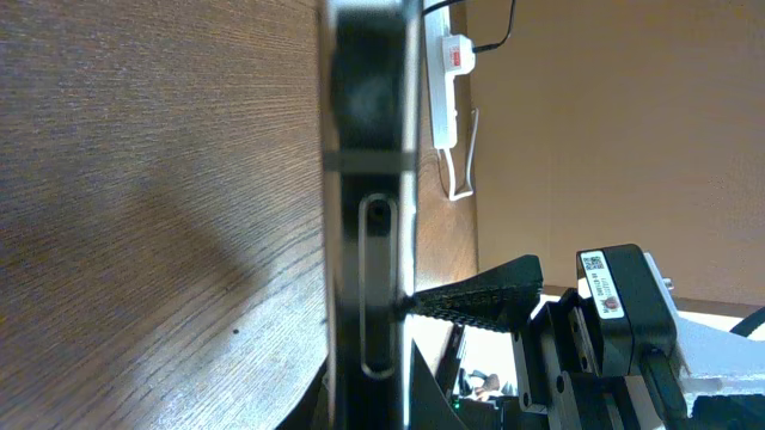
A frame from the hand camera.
<question>Give the end-effector-frame move to the phone, all three parts. Give it in m. Roughly is fine.</question>
<answer>left: 0.00; up: 0.07; back: 0.02</answer>
